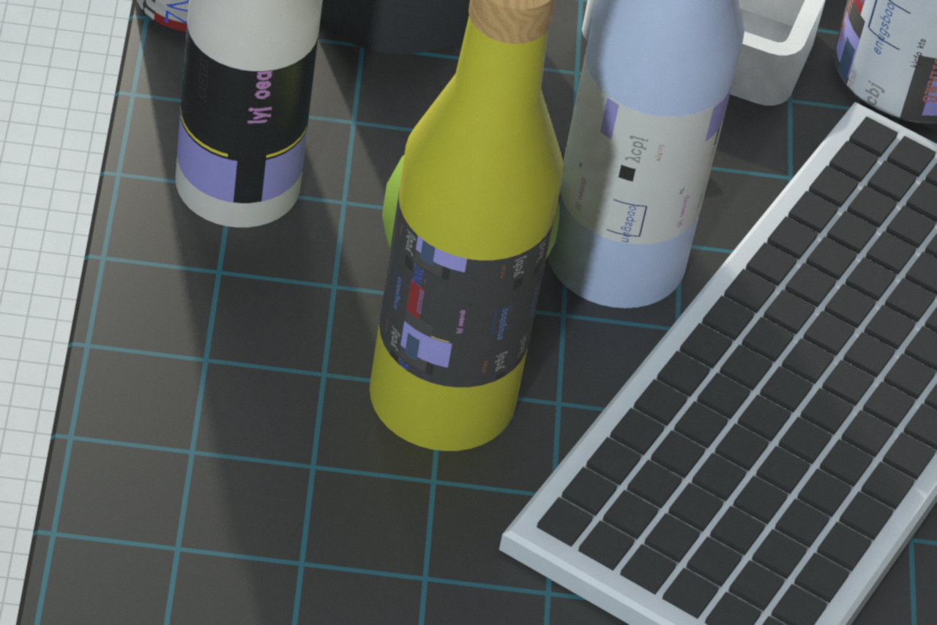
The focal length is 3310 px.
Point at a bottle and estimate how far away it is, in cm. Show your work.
Location: (470, 238)
Edges: (396, 209), (550, 233)
Apparent span = sqrt((550 - 396)^2 + (233 - 209)^2) = 156 px
Real span ≈ 5.9 cm
Distance from the camera = focal length * real span / apparent span = 3310 * 5.9 / 156 = 125.2 cm
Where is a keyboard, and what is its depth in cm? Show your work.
Location: (770, 414)
Edges: (680, 316), (926, 516)
Apparent span = sqrt((926 - 680)^2 + (516 - 316)^2) = 317 px
Real span ≈ 13.4 cm
Distance from the camera = focal length * real span / apparent span = 3310 * 13.4 / 317 = 139.9 cm
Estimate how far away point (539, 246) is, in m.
1.255
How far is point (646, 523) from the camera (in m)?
1.294
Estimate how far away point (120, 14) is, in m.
2.668
